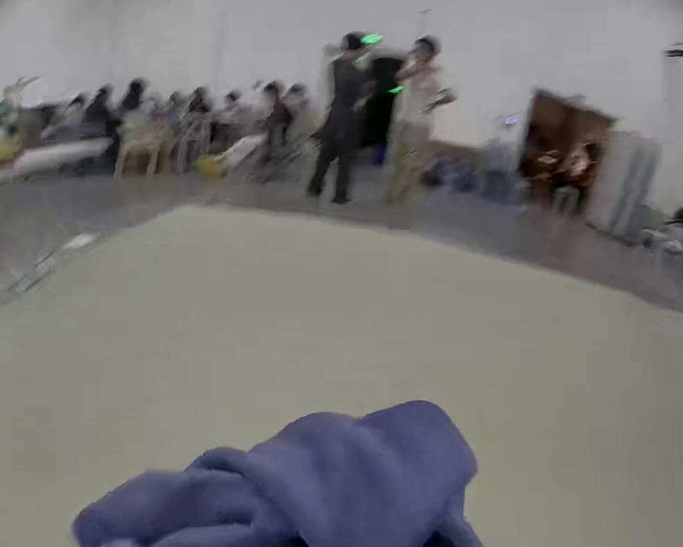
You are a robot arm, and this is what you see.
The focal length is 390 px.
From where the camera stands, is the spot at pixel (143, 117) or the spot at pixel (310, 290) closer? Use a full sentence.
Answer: Weighing the spot at pixel (143, 117) against the spot at pixel (310, 290) for camera distance, the nearer is the spot at pixel (310, 290).
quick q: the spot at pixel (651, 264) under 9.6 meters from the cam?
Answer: yes
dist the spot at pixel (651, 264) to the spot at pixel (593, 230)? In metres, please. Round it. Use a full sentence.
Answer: Measured in 3D, the distance from the spot at pixel (651, 264) to the spot at pixel (593, 230) is 1.4 meters.
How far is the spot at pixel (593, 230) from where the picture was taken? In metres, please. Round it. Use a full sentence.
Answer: The estimated depth of the spot at pixel (593, 230) from the camera is 5.8 meters.
